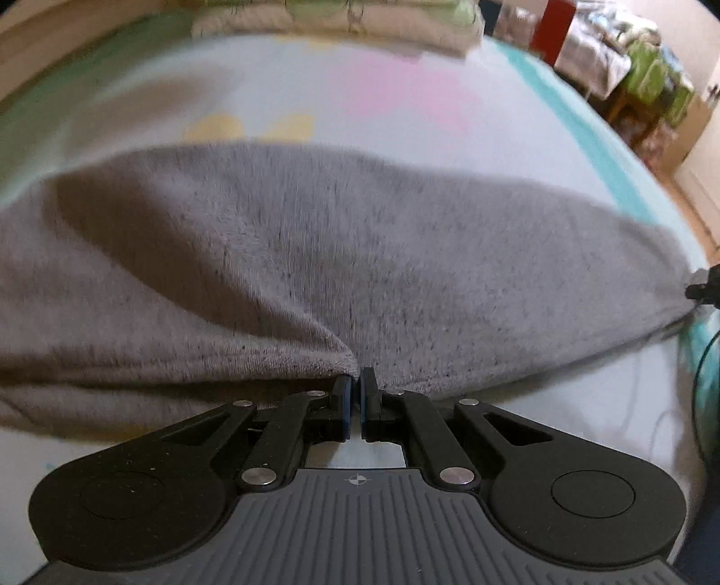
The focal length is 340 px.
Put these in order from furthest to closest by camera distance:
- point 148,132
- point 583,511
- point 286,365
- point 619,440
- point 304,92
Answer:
point 304,92
point 148,132
point 619,440
point 286,365
point 583,511

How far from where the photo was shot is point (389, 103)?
37.2 cm

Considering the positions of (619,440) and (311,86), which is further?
(311,86)

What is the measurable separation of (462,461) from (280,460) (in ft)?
0.128

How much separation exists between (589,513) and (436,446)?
3.8cm

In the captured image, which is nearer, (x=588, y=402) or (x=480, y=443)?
(x=480, y=443)

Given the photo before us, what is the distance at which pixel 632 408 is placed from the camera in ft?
0.623

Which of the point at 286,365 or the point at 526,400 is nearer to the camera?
the point at 286,365

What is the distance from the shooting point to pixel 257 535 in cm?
4.4

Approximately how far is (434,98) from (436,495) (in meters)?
0.493

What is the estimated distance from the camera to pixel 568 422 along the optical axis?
18.3cm

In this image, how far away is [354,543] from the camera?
4.4 centimetres

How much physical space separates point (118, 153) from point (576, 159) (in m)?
0.607

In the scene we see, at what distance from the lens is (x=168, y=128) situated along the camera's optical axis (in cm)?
29.7

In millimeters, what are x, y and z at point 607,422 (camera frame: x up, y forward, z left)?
(-88, 183, -188)

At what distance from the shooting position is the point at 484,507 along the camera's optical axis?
0.163 ft

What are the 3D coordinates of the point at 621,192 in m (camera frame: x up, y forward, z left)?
(0.173, 0.375, -0.415)

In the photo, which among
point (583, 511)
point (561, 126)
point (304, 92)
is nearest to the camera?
point (583, 511)

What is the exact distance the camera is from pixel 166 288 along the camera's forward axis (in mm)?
161

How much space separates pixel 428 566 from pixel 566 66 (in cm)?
179.1

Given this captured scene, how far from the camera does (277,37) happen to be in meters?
0.519

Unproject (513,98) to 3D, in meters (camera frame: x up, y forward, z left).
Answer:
(0.382, 0.486, -0.297)

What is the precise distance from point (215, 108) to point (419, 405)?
15.60 inches
